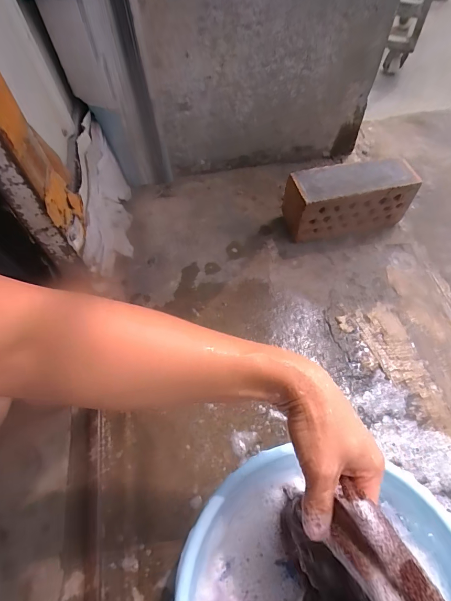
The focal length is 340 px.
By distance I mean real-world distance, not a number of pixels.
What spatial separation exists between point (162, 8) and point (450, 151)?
746 mm

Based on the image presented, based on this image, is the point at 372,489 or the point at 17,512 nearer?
the point at 372,489

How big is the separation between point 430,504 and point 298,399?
0.720 ft

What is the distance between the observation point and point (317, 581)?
1.018ft

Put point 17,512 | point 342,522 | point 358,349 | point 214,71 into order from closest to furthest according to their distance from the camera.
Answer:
point 342,522 < point 17,512 < point 358,349 < point 214,71

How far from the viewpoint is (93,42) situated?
0.51 metres

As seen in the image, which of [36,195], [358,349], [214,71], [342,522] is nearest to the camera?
[342,522]

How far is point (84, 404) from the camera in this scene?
256 millimetres

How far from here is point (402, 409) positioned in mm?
502

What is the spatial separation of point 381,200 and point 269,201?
0.22m

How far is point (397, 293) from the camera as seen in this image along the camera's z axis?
60.3 centimetres

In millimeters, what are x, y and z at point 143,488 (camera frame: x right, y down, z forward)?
(-109, 249, 455)

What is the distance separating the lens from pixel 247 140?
0.73 m

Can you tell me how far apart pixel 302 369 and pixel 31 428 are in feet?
1.45

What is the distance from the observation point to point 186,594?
12.43 inches

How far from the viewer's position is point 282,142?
29.59 inches

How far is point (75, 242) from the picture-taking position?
47.3 cm

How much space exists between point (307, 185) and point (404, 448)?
0.44 meters

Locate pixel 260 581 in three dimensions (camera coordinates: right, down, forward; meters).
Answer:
(0.037, 0.296, 0.362)

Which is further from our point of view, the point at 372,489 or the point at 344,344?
the point at 344,344

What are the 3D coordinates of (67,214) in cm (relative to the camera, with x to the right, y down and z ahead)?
(-21.0, -11.5, 45.9)

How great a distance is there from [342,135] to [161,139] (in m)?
0.39
